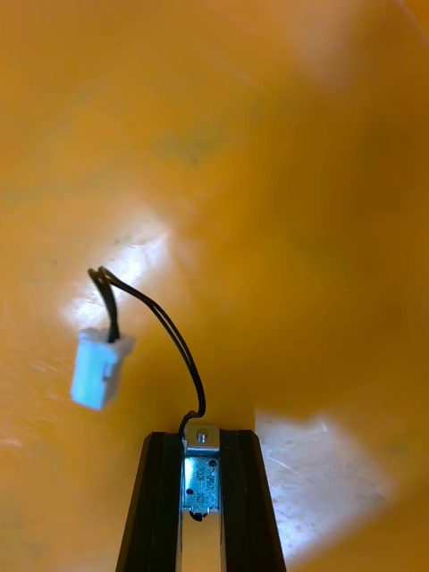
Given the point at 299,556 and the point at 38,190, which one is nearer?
the point at 38,190

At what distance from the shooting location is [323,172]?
86 millimetres

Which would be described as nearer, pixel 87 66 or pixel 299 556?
pixel 87 66

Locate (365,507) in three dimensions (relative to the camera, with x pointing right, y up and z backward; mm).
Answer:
(49, -70, -106)

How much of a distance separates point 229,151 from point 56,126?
0.043 meters

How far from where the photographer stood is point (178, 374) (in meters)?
0.099

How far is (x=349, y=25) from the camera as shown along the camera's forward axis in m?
0.079

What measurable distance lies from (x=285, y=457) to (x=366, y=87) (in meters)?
0.101

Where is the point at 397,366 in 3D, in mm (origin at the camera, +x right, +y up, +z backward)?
(53, -25, -96)

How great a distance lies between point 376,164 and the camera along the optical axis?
85mm

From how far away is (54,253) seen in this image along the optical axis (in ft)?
0.306

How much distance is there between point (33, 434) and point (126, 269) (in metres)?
0.061

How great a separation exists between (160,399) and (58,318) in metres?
0.037

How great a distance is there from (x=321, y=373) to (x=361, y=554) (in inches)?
2.56

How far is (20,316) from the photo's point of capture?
0.098m

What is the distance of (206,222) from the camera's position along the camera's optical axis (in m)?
0.090

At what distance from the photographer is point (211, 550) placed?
4.44 inches

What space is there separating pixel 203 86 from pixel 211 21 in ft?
0.046

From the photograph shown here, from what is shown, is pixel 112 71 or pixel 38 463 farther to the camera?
pixel 38 463

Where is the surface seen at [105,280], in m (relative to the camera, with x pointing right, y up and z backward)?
(-0.027, -0.001, -0.094)

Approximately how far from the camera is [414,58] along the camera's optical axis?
0.260ft
